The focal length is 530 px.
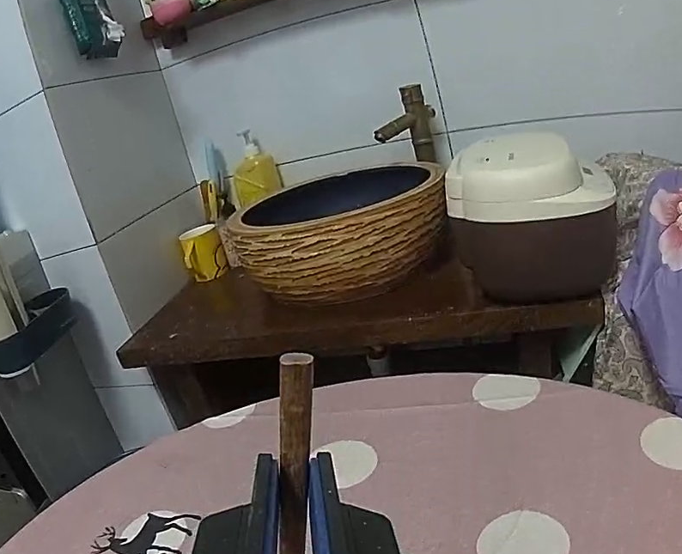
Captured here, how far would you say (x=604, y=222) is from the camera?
1.996ft

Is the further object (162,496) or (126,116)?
(126,116)

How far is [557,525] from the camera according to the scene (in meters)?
0.345

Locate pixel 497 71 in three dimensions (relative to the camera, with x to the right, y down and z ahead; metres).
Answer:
(0.325, -0.424, 0.997)

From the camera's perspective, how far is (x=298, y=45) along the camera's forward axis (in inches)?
41.59

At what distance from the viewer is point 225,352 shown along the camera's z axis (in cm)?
81.6

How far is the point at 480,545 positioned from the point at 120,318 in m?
0.784

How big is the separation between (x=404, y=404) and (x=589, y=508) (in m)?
0.233

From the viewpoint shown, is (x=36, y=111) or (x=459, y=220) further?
(x=36, y=111)

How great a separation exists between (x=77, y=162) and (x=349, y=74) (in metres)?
0.572

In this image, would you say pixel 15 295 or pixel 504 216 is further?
pixel 15 295

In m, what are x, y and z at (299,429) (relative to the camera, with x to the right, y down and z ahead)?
(-0.009, 0.034, 0.114)

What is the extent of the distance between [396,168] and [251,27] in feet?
1.486

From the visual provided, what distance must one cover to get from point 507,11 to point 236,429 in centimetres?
92.6

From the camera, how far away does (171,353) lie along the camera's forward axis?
0.846m

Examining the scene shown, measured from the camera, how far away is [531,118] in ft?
3.340

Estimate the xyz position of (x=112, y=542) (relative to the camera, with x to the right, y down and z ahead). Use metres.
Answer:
(-0.214, 0.249, 0.421)

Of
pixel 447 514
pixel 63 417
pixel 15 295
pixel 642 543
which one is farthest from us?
pixel 63 417

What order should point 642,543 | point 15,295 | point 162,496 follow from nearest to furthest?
point 642,543 → point 162,496 → point 15,295

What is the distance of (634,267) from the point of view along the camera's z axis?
649 mm

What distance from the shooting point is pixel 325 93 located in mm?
1087

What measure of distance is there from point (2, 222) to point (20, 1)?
442mm

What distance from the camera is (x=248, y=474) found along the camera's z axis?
48.4 centimetres
